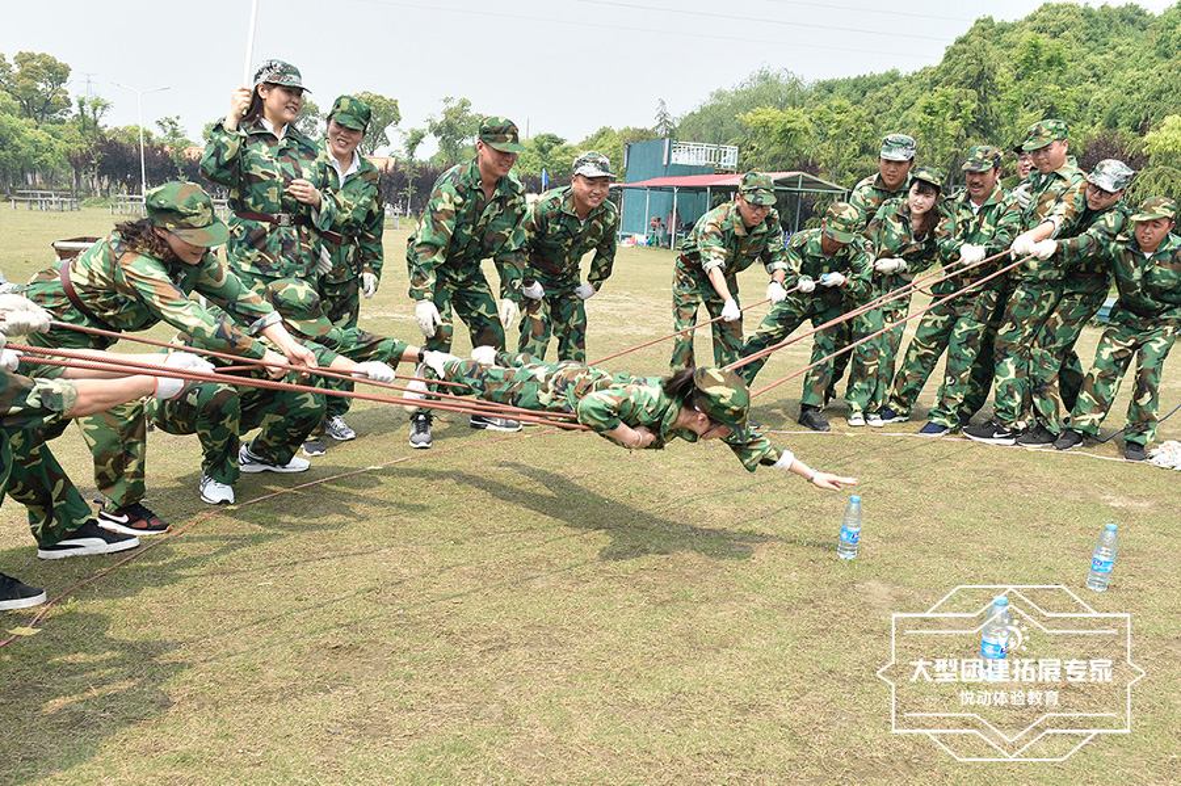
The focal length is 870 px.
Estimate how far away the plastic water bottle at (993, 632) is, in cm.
386.3
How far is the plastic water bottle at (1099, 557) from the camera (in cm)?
463.7
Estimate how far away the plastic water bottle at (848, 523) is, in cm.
488.7
